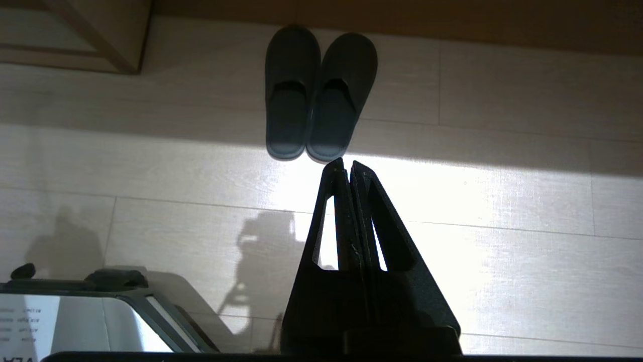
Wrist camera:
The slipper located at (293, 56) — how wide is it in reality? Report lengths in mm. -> 93
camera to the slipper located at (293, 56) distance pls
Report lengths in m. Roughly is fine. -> 0.62
